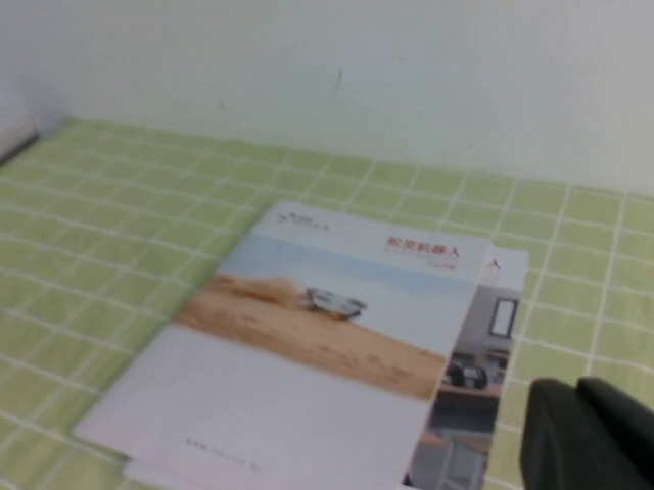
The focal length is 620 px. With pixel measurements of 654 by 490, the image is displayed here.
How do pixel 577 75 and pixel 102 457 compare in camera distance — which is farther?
pixel 577 75

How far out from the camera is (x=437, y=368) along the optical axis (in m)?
0.438

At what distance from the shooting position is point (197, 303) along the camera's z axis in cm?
50.4

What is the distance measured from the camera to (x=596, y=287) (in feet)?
1.612

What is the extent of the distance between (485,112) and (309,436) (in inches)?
13.68

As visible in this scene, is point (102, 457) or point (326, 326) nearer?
point (102, 457)

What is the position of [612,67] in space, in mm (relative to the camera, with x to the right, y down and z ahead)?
(234, -155, 508)

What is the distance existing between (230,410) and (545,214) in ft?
1.092

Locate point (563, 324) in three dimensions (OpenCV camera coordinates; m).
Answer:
(0.178, 0.049, 0.464)

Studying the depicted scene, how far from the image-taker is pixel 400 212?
23.06 inches

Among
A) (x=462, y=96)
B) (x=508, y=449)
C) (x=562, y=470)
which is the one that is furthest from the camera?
(x=462, y=96)

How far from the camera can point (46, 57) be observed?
0.773m

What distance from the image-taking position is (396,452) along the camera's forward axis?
0.389 metres

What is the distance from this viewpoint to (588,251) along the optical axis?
1.716 ft

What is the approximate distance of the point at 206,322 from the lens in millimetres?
487

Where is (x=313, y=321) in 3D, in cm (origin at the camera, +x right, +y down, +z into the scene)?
(-0.9, 4.9, 48.0)

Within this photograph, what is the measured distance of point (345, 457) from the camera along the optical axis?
38.7 centimetres

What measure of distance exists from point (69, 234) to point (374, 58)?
1.099 ft

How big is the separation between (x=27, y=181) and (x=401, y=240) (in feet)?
1.364

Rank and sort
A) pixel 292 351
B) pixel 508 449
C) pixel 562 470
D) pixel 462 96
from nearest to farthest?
pixel 562 470 → pixel 508 449 → pixel 292 351 → pixel 462 96

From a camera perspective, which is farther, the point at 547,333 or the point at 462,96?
the point at 462,96

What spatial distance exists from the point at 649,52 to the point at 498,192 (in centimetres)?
17.0

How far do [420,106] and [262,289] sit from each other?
242 millimetres
